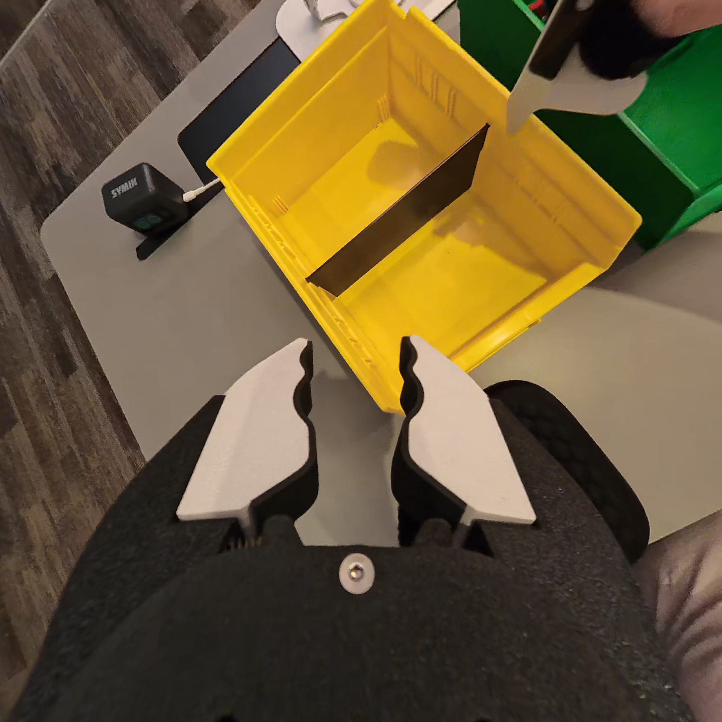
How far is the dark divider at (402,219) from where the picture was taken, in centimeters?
28.8 centimeters.
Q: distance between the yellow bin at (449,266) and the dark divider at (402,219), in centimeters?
7.2 centimeters.
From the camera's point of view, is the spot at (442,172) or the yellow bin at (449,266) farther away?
The yellow bin at (449,266).
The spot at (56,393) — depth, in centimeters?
145.2 centimeters.
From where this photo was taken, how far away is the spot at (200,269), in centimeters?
39.8 centimeters.
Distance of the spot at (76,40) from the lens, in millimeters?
1555 millimeters.
